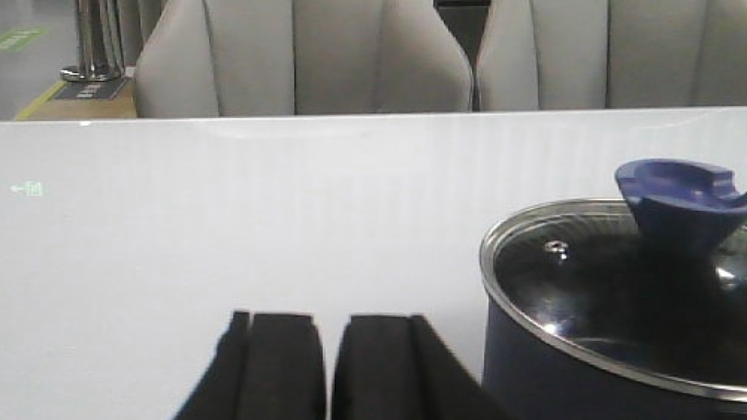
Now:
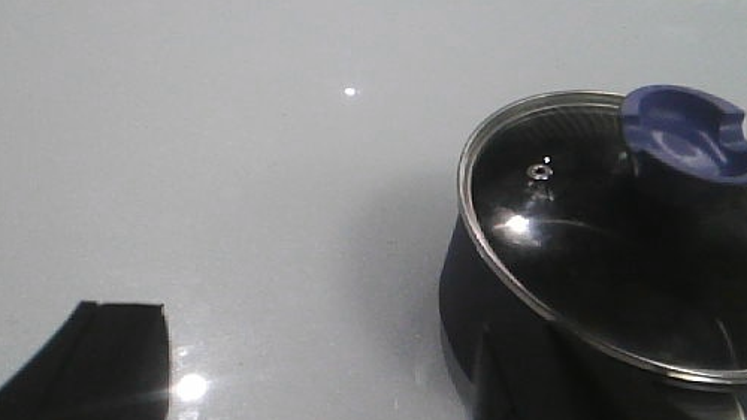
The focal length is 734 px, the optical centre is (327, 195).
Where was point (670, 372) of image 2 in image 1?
[721, 394]
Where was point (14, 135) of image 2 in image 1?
[57, 304]
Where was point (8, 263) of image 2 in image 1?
[46, 407]
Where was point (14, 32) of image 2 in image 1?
[60, 229]
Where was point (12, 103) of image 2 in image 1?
[57, 281]
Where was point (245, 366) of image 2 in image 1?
out of view
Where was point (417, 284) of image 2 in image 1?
hidden
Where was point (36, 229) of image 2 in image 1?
[75, 377]
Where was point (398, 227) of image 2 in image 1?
hidden
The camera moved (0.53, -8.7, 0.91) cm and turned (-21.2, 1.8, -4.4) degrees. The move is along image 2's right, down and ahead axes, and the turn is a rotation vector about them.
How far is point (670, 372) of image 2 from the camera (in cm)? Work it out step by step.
In image 1: (721, 394)
Lens distortion: small
Without the rotation = (721, 394) rotated by (21.2, -1.8, 4.4) degrees = (673, 144)
Shift in y = 144 - 372 = -228 px
Pixels from centre = 144 - 195 = -51 px
Depth = (focal length * move down - pixels from centre * move ahead) / shift = (734 * (-8.7) - (-51) * 0.91) / (-228) = (-6385.8 - (-46.41)) / (-228) = -6339.39 / (-228) = 27.8 cm
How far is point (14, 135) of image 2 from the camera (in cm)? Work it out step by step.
In image 1: (57, 304)
Lens distortion: small
Without the rotation = (57, 304) rotated by (21.2, -1.8, 4.4) degrees = (28, 6)
Shift in y = 6 - 135 = -129 px
Pixels from centre = 6 - 195 = -189 px
Depth = (focal length * move down - pixels from centre * move ahead) / shift = (734 * (-8.7) - (-189) * 0.91) / (-129) = (-6385.8 - (-171.99)) / (-129) = -6213.81 / (-129) = 48.2 cm
